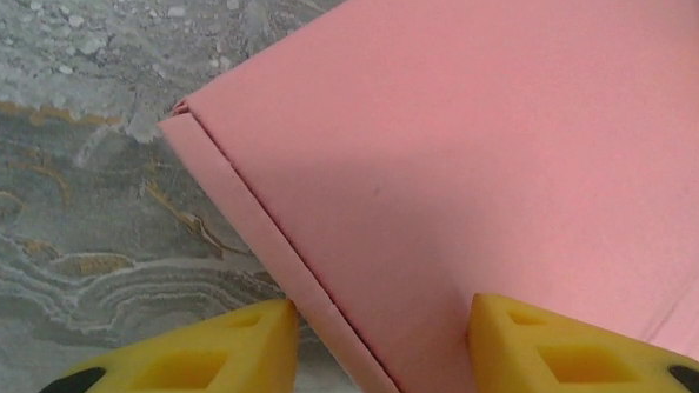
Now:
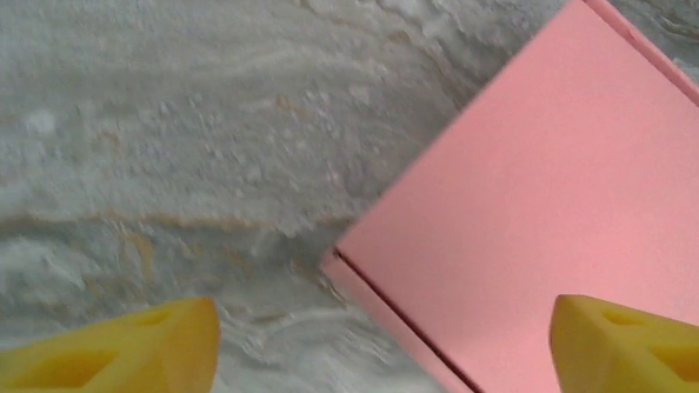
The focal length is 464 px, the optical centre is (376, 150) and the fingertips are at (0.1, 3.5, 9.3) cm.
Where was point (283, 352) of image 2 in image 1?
[112, 317]
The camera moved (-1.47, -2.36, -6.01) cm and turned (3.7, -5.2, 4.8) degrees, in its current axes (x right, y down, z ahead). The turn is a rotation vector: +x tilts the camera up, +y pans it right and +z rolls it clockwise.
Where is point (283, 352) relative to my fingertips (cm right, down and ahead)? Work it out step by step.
In image 1: (112, 317)
Lens distortion: small
Corrected for the turn = (112, 317) rotated by (-3.7, 5.2, -4.8) degrees = (175, 363)
Shift in x = 175 - 283 = -108 px
Pixels from centre = 175 - 376 = -201 px
Depth = (focal length * move right - pixels from centre * move ahead) / shift = (464 * (-1.47) - (-201) * (-6.01)) / (-108) = (-682.08 - 1208.01) / (-108) = -1890.09 / (-108) = 17.5 cm
Right of the camera = (x - centre x) * depth / focal length = (283 - 376) * 17.5 / 464 = -3.5 cm
Down from the camera = (y - centre y) * depth / focal length = (352 - 150) * 17.5 / 464 = 7.6 cm
Offset = (right, down, depth) - fingertips = (-3.5, 7.6, 17.5) - (0.1, 3.5, 9.3) = (-3.6, 4.1, 8.2) cm
If I closed now, would that point be between the fingertips? no
